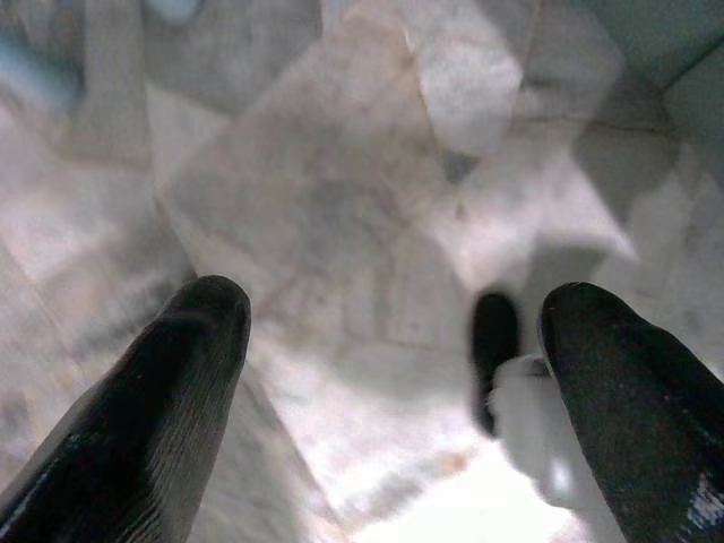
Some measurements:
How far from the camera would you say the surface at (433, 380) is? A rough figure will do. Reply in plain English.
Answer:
The camera is 0.70m from the surface at (433, 380).
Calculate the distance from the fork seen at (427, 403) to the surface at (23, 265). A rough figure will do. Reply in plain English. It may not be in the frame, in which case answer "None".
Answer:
None
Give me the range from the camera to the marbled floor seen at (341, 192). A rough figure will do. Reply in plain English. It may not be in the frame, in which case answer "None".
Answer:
The marbled floor seen at (341, 192) sits about 0.74m away.
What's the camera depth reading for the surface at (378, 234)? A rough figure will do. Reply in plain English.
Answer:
0.73m from the camera.
